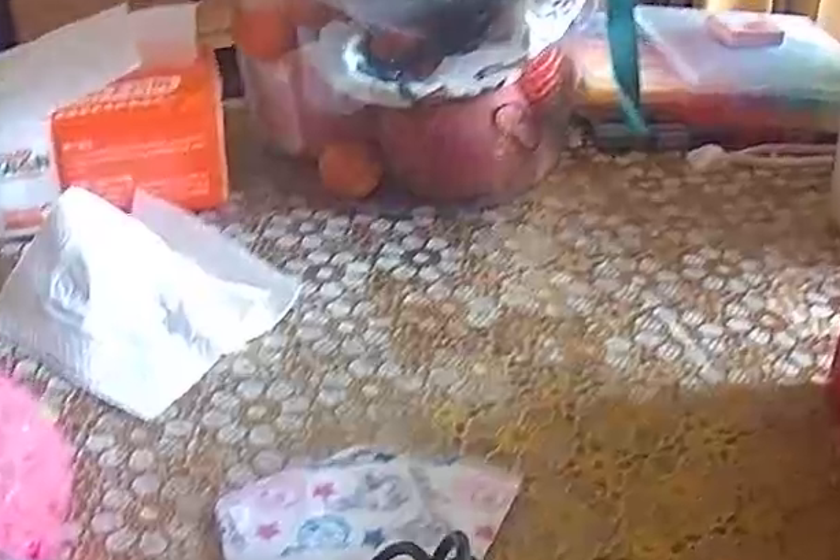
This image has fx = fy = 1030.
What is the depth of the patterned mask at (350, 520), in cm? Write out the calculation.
True span ≈ 11.3 cm
Endpoints: (221, 558), (517, 473)
Span in the image = √((517 - 221)² + (558 - 473)²) = 308 px
Depth = focal length × true span / span in the image = 1030 × 11.3 / 308 = 37.8 cm
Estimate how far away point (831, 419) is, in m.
0.419
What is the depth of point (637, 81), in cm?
47.6
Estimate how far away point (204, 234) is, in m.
0.484
